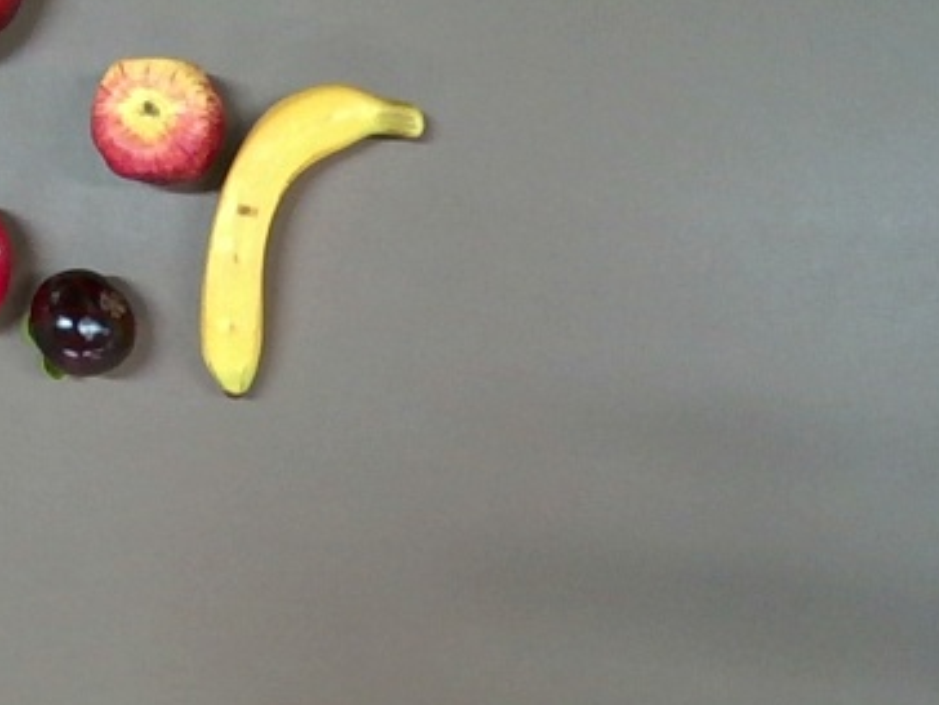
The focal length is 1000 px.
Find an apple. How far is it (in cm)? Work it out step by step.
Location: (156, 112)
Edges: (94, 111), (222, 129)
Size in the image = sqrt((222 - 94)**2 + (129 - 111)**2) = 129 px
Real size ~ 6.7 cm
Distance = focal length * real size / size in the image = 1000 * 6.7 / 129 = 51.9 cm
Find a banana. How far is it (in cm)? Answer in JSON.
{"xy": [310, 125], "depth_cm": 54.4}
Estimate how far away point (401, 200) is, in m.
0.58
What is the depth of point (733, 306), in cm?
58.0
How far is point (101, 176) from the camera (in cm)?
58.8
